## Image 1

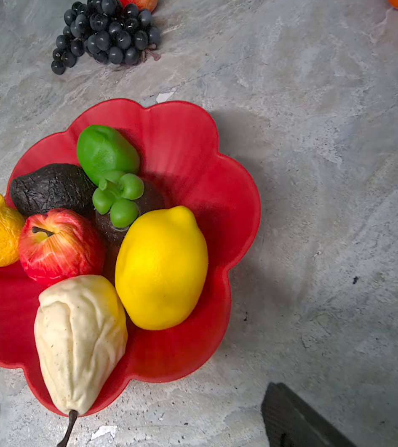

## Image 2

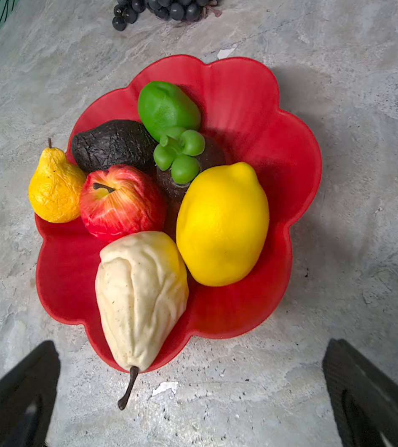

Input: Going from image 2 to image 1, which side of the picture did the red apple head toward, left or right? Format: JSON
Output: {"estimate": "left"}
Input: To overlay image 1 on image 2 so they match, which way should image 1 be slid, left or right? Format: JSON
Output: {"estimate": "right"}
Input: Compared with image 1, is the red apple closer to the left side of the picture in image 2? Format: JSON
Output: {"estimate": "no"}
